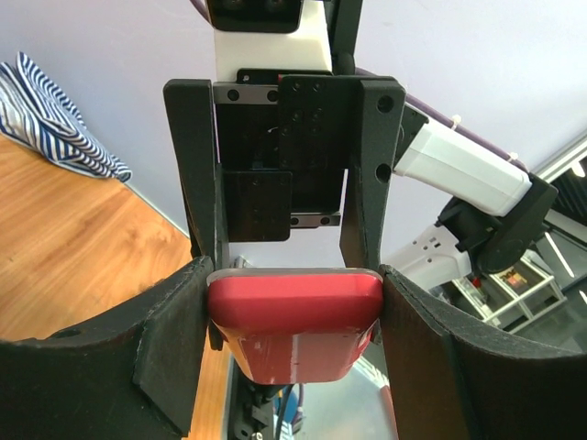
camera-to-spot at pixel (252,203) distance - 21 centimetres.
the spot at pixel (479,208) vs the spot at pixel (466,362) farther - The spot at pixel (479,208).
viewer distance to the spot at pixel (352,296) - 12 centimetres.
closest between the spot at pixel (158,133) and the spot at pixel (227,97) - The spot at pixel (227,97).
true distance the spot at pixel (158,133) to the spot at pixel (252,203) - 52 centimetres.
sensor-to-spot at pixel (548,278) distance - 383 centimetres.
the spot at pixel (227,97)–the spot at pixel (466,362) distance - 16 centimetres.
